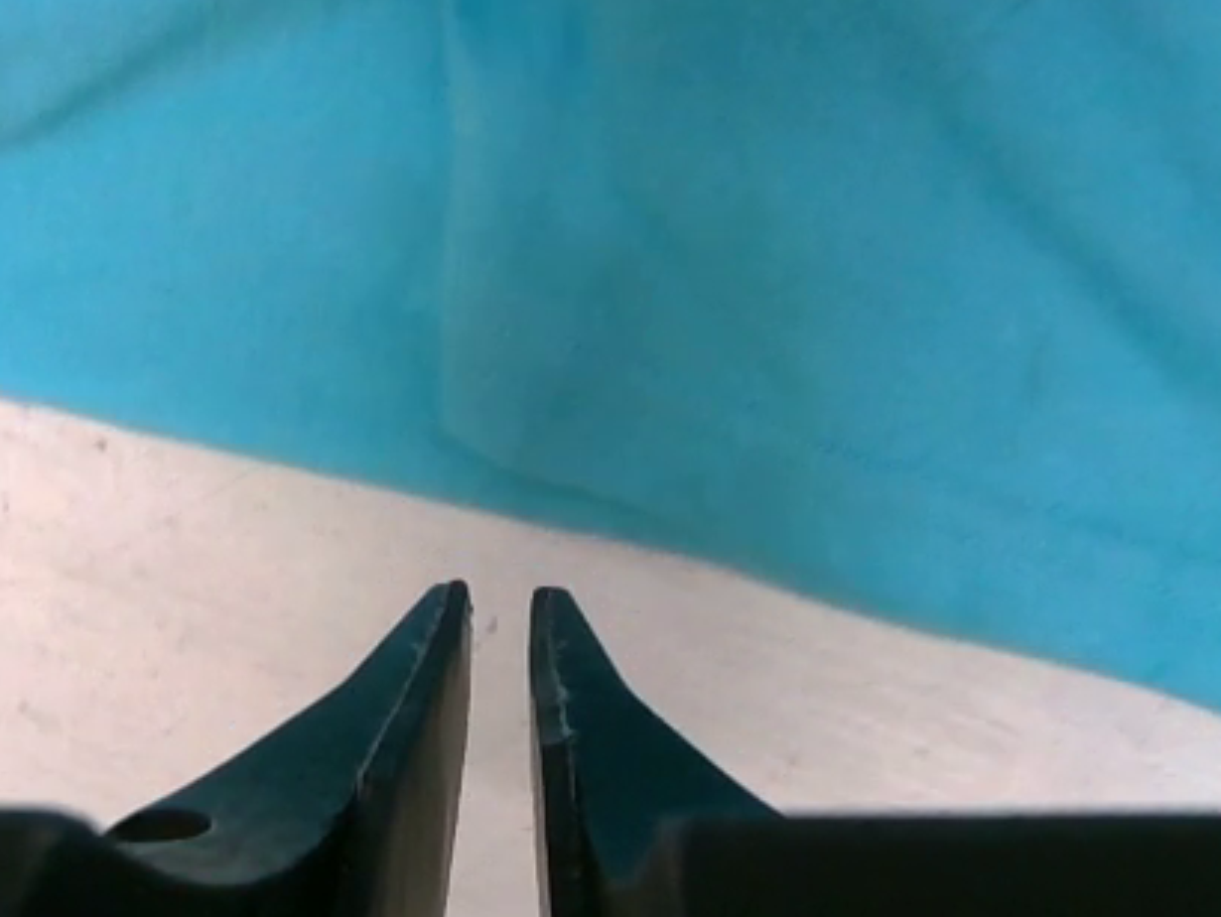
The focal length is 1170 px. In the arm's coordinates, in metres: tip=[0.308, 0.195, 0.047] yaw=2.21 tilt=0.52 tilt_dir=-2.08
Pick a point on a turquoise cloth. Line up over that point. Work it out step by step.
Turquoise cloth: at (912, 186)
Where the gripper would land: (552, 513)
Gap right in the picture ~ 0.046 m
Gap up in the picture ~ 0.052 m
Picture right, in the arm's axes = (cos(yaw), sin(yaw)) = (cos(2.21), sin(2.21)) = (-0.597, 0.803)
Picture up, in the arm's axes = (-sin(yaw), cos(yaw)) = (-0.803, -0.597)
Move = gap right * picture right + gap up * picture up = 0.046 * (-0.597, 0.803) + 0.052 * (-0.803, -0.597) = (-0.069, 0.006) m
Goal = tip + move = (0.308, 0.195) + (-0.069, 0.006) = (0.239, 0.201) m
Length of the move = sqrt((-0.069)**2 + 0.006**2) = 0.069 m
Lined up before the move (within 0.02 m)? 0.069 >= 0.02, so no
